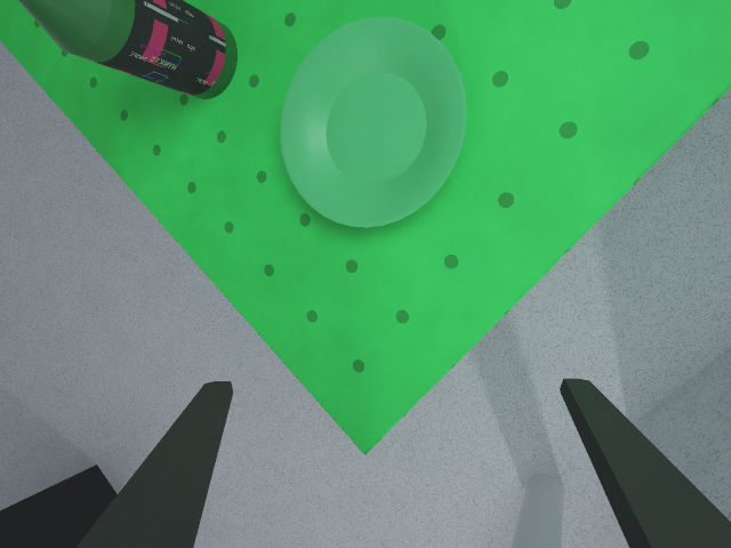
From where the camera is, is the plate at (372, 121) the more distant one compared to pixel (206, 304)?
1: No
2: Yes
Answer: 1
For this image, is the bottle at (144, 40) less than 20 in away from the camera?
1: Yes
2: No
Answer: 1
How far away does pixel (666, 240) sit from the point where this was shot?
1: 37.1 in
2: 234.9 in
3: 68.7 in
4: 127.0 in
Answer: 1
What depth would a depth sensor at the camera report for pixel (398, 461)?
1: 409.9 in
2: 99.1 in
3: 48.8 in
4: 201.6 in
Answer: 3
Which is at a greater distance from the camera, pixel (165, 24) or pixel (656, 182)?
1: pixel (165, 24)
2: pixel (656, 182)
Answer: 2
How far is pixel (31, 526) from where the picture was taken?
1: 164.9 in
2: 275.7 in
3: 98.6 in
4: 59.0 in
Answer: 4
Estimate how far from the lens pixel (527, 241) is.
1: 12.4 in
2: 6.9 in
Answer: 1
